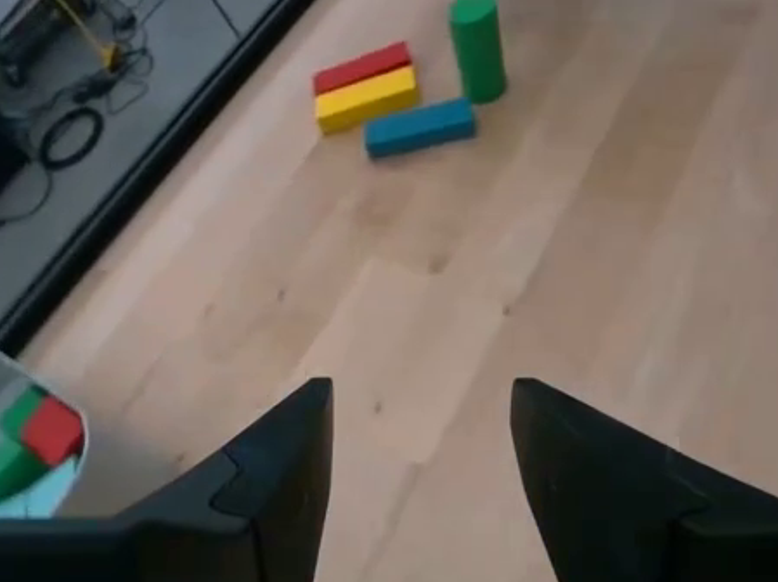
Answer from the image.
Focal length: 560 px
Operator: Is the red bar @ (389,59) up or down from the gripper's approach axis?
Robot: up
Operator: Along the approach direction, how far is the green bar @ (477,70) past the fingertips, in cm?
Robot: 29.2 centimetres
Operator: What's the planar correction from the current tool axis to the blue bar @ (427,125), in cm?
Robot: 2.9 centimetres right, 4.4 centimetres up
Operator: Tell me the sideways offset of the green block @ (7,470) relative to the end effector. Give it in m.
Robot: 0.212 metres left
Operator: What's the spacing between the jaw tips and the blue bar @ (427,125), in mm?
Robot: 293 millimetres
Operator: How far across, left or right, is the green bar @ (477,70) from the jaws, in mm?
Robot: 61 millimetres right
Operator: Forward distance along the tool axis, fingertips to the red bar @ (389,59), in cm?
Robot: 34.9 centimetres
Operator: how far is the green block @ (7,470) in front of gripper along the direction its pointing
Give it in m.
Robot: 0.167 metres
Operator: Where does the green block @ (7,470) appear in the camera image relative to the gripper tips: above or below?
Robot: below
